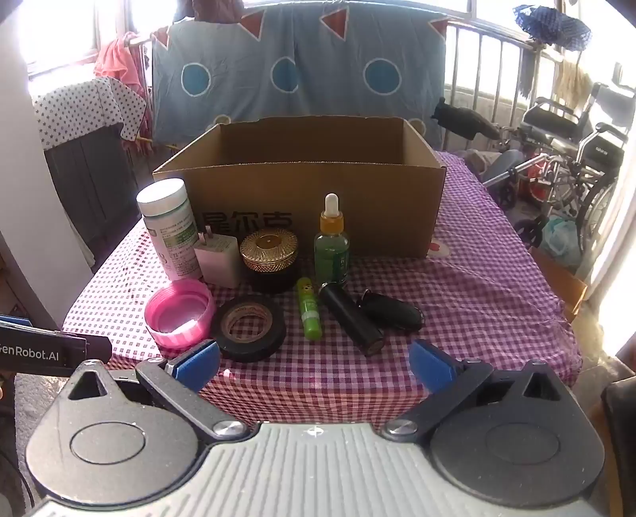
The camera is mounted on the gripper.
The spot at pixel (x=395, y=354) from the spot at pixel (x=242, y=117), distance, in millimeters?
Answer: 1741 mm
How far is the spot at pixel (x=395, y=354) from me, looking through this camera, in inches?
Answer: 9.3 in
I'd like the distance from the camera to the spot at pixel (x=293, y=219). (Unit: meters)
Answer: 0.306 m
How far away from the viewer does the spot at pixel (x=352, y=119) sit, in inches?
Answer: 16.5 in
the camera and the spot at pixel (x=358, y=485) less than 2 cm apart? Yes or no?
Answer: no
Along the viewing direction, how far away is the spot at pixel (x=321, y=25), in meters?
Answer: 1.211 m
